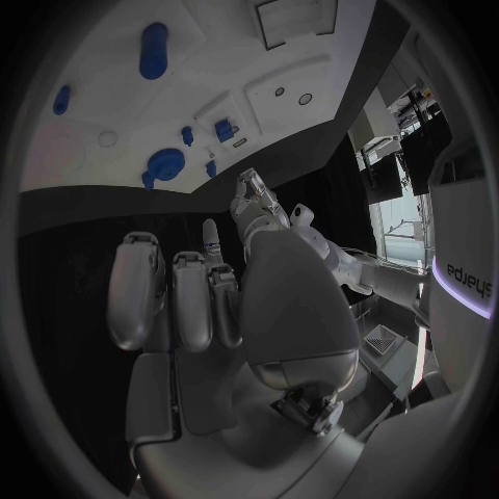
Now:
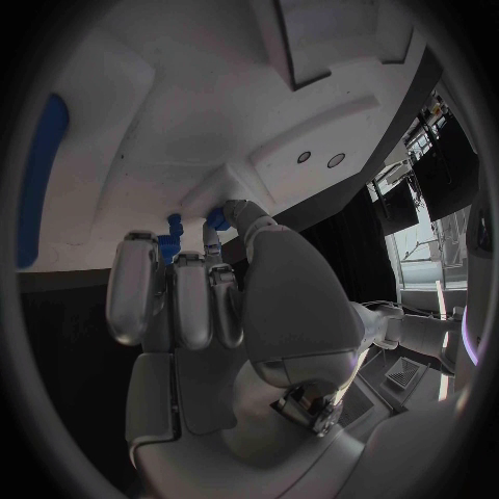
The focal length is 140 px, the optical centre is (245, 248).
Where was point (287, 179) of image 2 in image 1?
[269, 108]
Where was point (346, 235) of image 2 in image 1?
[331, 196]
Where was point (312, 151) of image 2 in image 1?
[285, 88]
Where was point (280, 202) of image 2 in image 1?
[265, 131]
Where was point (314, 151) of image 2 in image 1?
[286, 88]
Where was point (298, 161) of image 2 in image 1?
[276, 94]
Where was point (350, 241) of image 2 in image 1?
[335, 202]
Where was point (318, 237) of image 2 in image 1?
[304, 195]
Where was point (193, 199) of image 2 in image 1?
[205, 112]
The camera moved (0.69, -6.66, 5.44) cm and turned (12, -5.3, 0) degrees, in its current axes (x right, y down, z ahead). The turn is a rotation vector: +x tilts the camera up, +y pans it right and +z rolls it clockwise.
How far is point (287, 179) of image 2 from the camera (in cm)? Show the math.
In image 1: (269, 108)
Lens distortion: too large to triangulate
Depth ~ 12.9 cm
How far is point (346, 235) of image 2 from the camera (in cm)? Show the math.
In image 1: (331, 196)
Lens distortion: too large to triangulate
Depth ~ 109.8 cm
